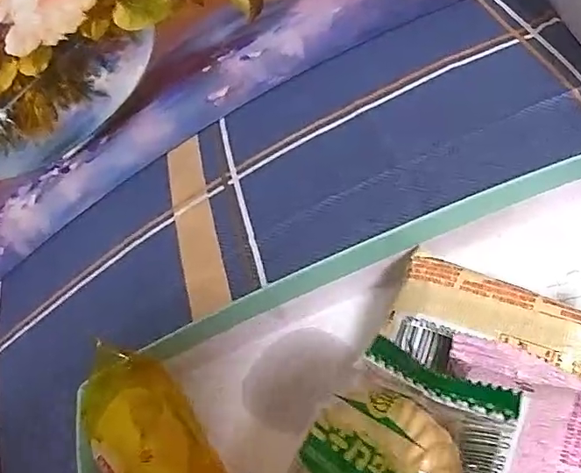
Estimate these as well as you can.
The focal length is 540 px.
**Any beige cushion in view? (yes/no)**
no

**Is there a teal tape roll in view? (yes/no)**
no

